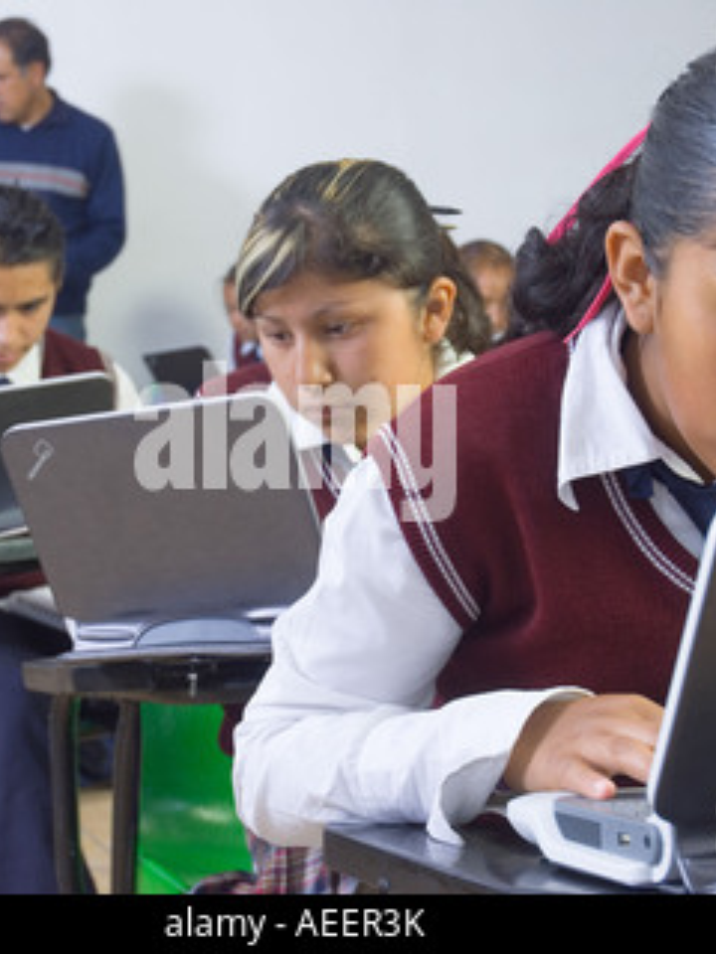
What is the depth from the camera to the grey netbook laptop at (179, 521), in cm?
166.0
